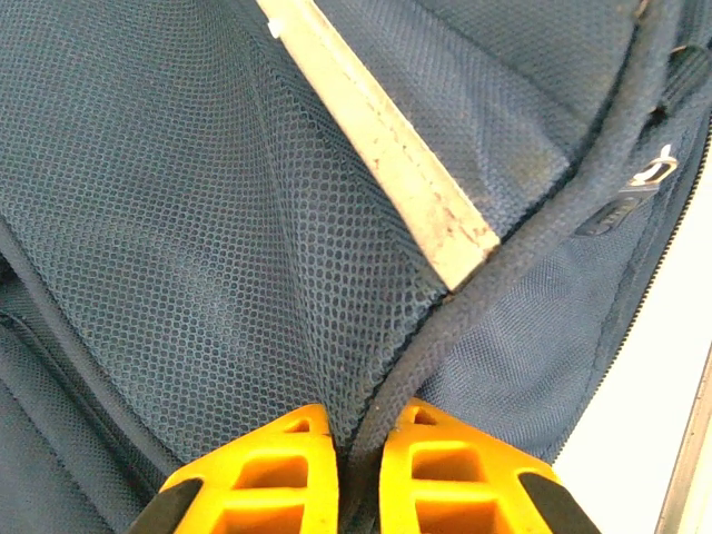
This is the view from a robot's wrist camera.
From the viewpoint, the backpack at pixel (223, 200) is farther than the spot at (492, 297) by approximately 56 mm.
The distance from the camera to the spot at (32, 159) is 130 mm.
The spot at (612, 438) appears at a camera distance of 197 mm.
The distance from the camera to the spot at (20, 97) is 135 mm.
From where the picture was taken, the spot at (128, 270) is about 121 mm away.
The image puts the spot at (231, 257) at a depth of 121 mm.
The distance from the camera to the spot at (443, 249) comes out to 70 mm.
